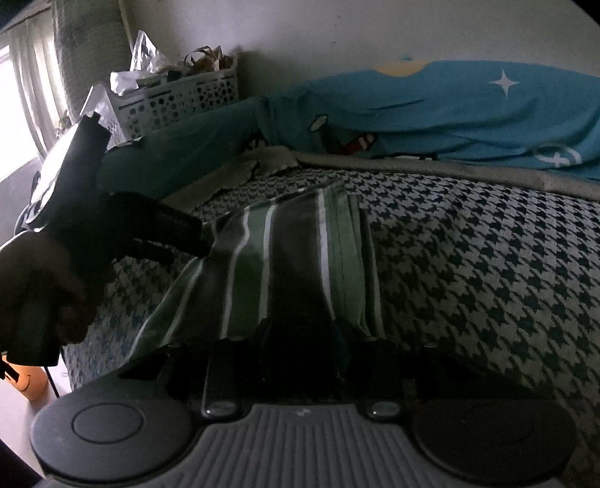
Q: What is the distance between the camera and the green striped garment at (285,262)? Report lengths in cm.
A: 20.6 centimetres
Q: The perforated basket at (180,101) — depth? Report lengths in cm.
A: 52.6 centimetres
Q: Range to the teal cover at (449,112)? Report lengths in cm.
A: 32.6 centimetres
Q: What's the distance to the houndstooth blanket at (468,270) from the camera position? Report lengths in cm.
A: 19.1 centimetres
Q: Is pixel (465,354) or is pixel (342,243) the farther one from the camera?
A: pixel (342,243)
